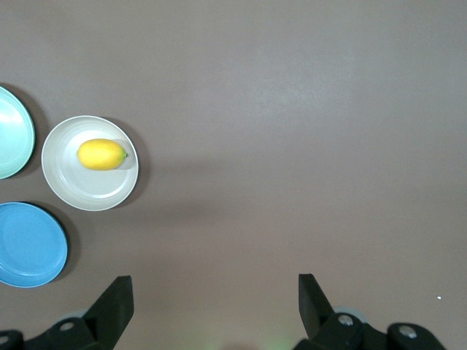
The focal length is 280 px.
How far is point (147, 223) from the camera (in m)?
0.63
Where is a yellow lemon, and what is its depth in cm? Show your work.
Pixel: (102, 154)
Endpoints: (101, 138), (101, 170)
Span in the image = 170 − 138 = 32 px
Real span ≈ 6.0 cm
Depth = focal length × real span / span in the image = 280 × 6.0 / 32 = 52.5 cm
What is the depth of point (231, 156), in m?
0.60
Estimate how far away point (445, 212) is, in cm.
61.6
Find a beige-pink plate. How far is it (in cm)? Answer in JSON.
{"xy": [91, 191], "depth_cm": 60.9}
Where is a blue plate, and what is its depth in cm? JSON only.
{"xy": [29, 244], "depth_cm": 62.9}
